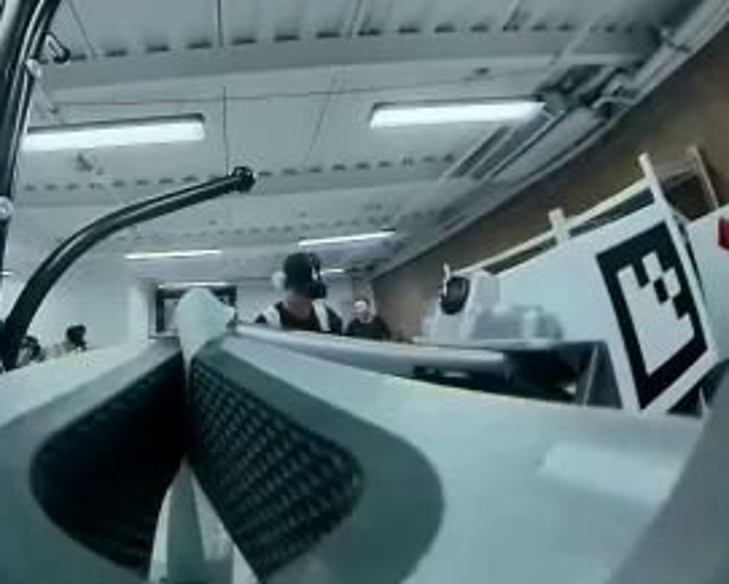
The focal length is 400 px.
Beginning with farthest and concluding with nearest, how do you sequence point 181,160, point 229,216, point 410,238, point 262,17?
1. point 410,238
2. point 229,216
3. point 181,160
4. point 262,17

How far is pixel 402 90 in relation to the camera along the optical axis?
2.671 metres

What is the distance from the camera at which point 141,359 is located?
0.091 metres

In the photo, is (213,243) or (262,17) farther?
(213,243)

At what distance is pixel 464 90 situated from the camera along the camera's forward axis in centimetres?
284.3

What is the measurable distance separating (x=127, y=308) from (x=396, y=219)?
3.031m

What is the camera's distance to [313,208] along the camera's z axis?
4170 mm

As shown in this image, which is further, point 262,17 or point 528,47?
point 528,47

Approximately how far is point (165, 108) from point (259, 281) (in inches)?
107.32

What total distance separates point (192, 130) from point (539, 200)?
363.4 centimetres

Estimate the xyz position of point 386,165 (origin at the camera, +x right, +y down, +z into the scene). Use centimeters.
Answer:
(25.0, -118.7, 399.6)

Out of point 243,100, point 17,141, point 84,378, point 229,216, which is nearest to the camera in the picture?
point 84,378

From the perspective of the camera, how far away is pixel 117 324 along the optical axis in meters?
3.536

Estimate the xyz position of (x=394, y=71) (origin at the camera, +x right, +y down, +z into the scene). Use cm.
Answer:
(26.1, -130.0, 235.6)

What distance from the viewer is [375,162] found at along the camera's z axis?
12.807 feet

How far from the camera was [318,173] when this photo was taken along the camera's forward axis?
3779mm

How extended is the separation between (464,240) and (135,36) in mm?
4224

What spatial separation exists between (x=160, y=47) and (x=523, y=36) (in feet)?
7.365

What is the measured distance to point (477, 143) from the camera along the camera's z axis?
364.7 centimetres

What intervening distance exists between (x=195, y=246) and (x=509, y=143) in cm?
307.8

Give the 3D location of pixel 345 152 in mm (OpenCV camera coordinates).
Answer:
(-115, -1186, 3502)

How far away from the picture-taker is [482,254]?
16.028 feet

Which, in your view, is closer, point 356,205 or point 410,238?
point 356,205
